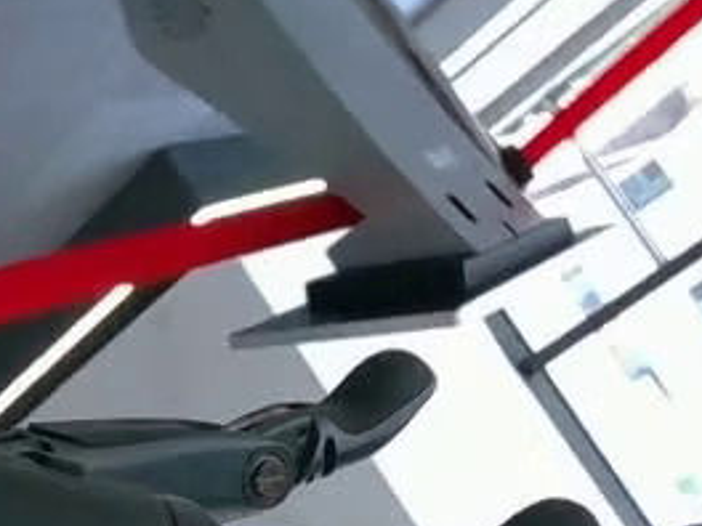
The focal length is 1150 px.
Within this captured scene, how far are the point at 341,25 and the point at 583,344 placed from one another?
2.938 m

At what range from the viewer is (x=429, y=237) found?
1.357m

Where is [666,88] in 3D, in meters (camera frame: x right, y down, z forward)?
(1.114, -0.617, 3.935)

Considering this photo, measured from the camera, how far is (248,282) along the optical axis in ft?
11.420

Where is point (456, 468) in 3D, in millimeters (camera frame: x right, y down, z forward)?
(333, 637, 3536)

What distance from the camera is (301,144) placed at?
1424mm

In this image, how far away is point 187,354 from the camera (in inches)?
143.26

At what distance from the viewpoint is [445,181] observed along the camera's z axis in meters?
1.409

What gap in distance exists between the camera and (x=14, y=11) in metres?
2.380

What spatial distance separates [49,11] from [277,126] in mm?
1181

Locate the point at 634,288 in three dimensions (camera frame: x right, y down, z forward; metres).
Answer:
(1.039, 0.092, 4.091)

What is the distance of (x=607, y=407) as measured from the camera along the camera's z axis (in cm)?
423.2

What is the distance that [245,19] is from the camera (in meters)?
1.432

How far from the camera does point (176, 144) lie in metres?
3.539
